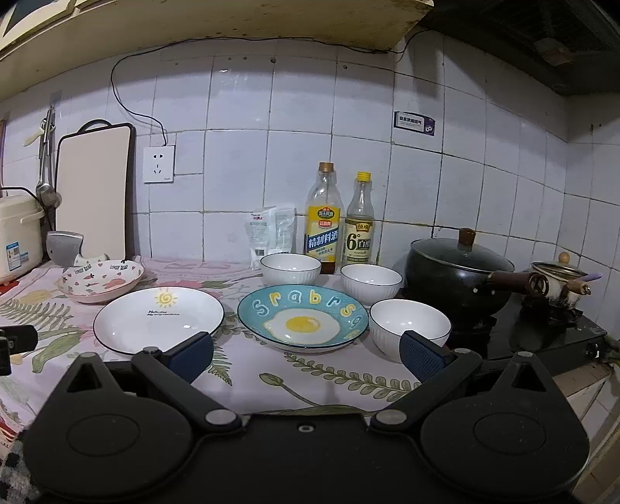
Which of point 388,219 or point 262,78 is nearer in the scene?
point 262,78

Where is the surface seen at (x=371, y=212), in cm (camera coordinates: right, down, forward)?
(15.8, -13.6, 66.1)

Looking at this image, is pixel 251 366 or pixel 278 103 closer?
pixel 251 366

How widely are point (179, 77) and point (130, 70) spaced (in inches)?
6.34

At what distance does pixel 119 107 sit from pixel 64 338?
59.5 cm

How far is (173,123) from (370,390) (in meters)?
0.70

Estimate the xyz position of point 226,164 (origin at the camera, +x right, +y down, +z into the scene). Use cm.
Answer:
(-18.8, -25.4, 64.5)

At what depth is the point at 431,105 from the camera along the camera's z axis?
0.62 m

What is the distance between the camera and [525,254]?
0.79 meters

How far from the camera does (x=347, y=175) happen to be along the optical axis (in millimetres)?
677

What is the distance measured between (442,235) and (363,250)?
264 mm

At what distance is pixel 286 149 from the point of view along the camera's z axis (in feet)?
2.12

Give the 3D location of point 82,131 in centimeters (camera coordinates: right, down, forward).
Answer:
(-61.2, -38.2, 54.9)

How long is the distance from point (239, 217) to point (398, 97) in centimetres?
51.1

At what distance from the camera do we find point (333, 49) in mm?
563

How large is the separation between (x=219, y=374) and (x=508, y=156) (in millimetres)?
942

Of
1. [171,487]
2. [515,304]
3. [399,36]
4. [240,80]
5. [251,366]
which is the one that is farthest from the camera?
[515,304]

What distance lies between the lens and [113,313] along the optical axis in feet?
1.25

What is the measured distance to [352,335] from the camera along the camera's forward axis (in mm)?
401

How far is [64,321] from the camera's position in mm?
368

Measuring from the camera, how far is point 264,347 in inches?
15.39

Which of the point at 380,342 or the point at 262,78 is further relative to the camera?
the point at 262,78

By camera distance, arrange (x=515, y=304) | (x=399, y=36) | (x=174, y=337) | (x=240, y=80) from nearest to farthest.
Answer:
(x=174, y=337), (x=399, y=36), (x=240, y=80), (x=515, y=304)
